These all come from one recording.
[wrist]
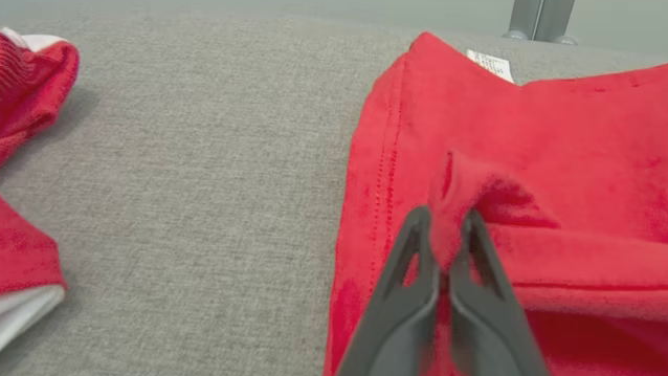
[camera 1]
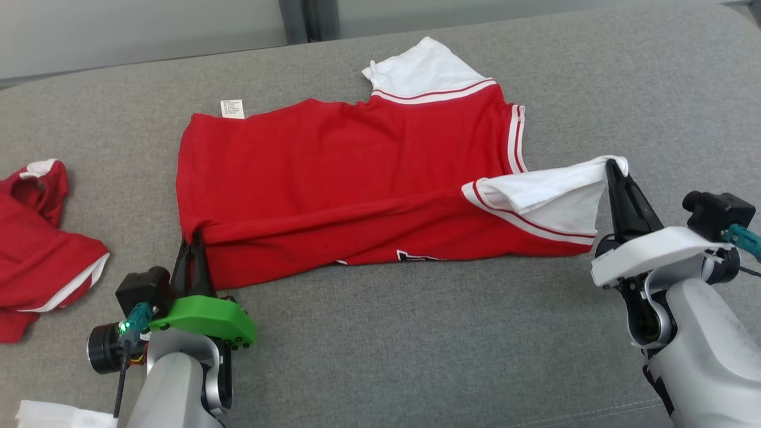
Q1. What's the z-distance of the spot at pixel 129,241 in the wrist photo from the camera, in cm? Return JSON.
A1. {"estimate_cm": 19.2}

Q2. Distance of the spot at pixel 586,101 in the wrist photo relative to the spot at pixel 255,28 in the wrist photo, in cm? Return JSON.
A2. {"estimate_cm": 20.4}

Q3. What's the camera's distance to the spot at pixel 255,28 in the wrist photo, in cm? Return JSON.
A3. {"estimate_cm": 33.2}

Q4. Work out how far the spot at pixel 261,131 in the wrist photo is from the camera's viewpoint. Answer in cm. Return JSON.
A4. {"estimate_cm": 23.8}

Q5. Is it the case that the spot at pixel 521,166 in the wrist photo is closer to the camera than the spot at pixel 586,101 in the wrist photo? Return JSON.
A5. {"estimate": true}

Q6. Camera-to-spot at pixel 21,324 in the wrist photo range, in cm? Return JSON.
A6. {"estimate_cm": 15.8}

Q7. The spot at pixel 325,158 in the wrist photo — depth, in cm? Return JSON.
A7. {"estimate_cm": 22.2}

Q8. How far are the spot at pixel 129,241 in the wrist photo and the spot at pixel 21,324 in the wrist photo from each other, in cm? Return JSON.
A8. {"estimate_cm": 4.3}

